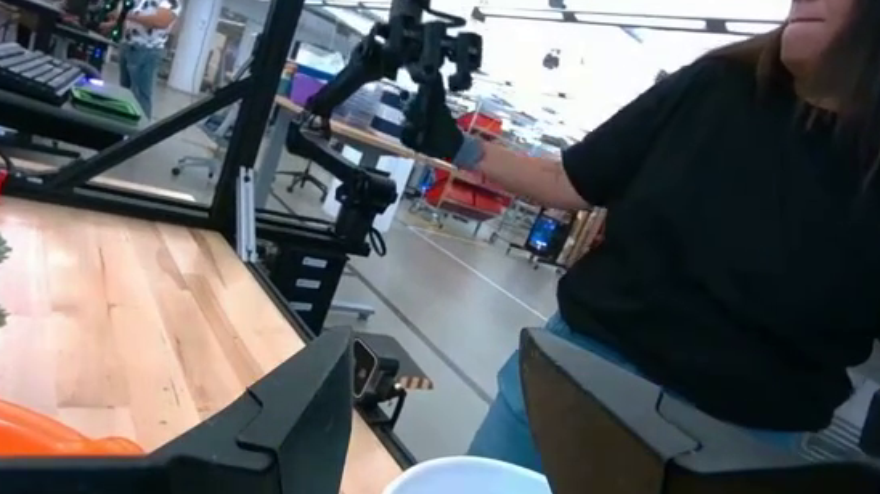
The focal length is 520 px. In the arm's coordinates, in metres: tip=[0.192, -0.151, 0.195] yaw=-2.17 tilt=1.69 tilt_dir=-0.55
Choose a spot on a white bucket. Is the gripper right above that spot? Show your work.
White bucket: pixel (468, 486)
Where the gripper would land: below the image
Offset right in the image: about 0.067 m
Offset up in the image: about 0.113 m
Image right, in the arm's axes = (cos(yaw), sin(yaw)) = (cos(-2.17), sin(-2.17)) = (-0.564, -0.826)
Image up, in the arm's axes = (-sin(yaw), cos(yaw)) = (0.826, -0.564)
Move = offset right * image right + offset up * image up = 0.067 * (-0.564, -0.826) + 0.113 * (0.826, -0.564) = (0.056, -0.119) m
New position = tip + move = (0.192, -0.151) + (0.056, -0.119) = (0.248, -0.270) m
Length of the move = sqrt(0.056^2 + (-0.119)^2) = 0.132 m
Lined up (within 0.02 m)? 0.132 >= 0.02, so no
